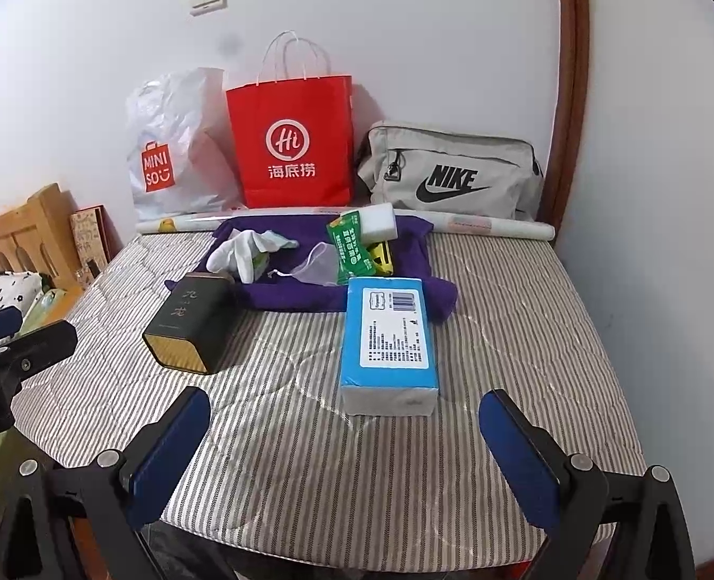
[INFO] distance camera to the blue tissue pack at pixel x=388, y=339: 31.8 cm
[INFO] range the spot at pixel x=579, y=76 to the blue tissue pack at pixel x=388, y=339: 71.4 cm
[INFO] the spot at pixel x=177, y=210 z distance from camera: 60.1 cm
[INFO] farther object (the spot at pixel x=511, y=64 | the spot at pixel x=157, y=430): The spot at pixel x=511, y=64
